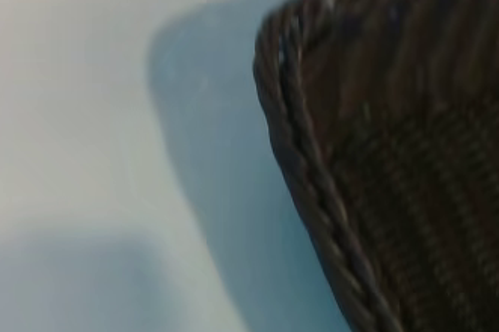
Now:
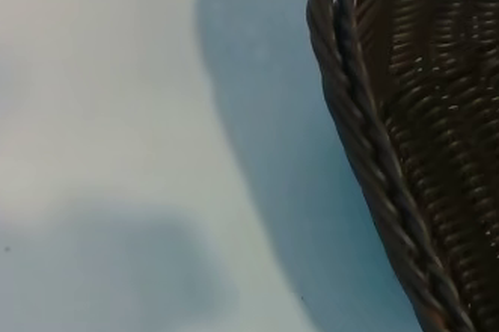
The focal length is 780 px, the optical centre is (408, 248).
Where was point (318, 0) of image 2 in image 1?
[264, 57]
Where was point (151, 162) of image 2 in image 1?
[108, 209]
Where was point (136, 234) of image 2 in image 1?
[93, 280]
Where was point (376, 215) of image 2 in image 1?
[323, 257]
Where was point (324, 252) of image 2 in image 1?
[280, 293]
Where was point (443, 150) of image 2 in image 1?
[394, 192]
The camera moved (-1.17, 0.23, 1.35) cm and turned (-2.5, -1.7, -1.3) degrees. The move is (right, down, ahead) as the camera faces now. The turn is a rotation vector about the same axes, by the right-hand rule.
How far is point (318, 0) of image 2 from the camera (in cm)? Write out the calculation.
Same point in image 1: (264, 57)
Lens distortion: small
With the camera's turn undone = (264, 57) rotated by (2.5, 1.7, 1.3) degrees = (291, 19)
Disparity in x = 291 - 318 = -27 px
Pixels from centre = 291 - 408 = -117 px
Depth = (focal length * move right - pixels from centre * move ahead) / disparity = (780 * (-1.17) - (-117) * 1.35) / (-27) = (-912.6 - (-157.95)) / (-27) = -754.65 / (-27) = 27.9 cm
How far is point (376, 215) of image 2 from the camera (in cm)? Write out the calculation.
Same point in image 1: (323, 257)
Lens distortion: small
With the camera's turn undone = (323, 257) rotated by (2.5, 1.7, 1.3) degrees = (347, 221)
Disparity in x = 347 - 376 = -29 px
Pixels from centre = 347 - 408 = -61 px
Depth = (focal length * move right - pixels from centre * move ahead) / disparity = (780 * (-1.17) - (-61) * 1.35) / (-29) = (-912.6 - (-82.35)) / (-29) = -830.25 / (-29) = 28.6 cm
